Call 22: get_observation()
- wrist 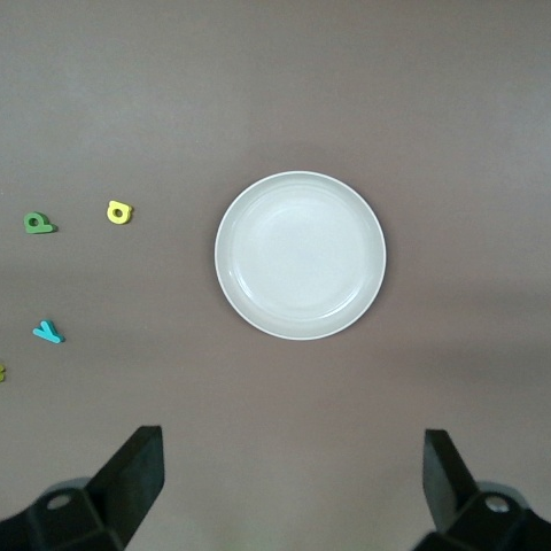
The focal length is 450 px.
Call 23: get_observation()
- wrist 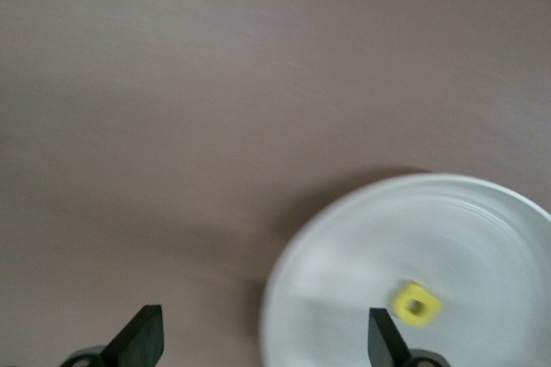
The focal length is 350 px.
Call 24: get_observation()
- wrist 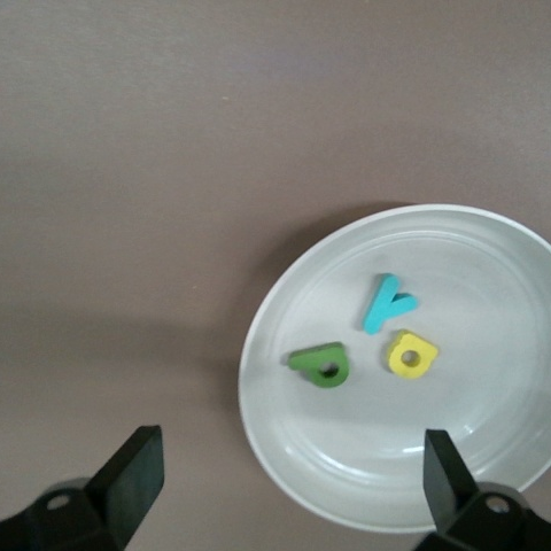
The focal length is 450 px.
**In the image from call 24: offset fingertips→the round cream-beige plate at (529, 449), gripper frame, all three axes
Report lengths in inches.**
5.4 right, 2.3 down and 3.9 forward

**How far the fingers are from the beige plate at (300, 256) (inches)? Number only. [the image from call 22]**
15.0

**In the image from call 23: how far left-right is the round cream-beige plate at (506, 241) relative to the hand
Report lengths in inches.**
5.7 right

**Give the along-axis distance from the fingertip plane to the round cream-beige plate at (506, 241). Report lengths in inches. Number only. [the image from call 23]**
2.0

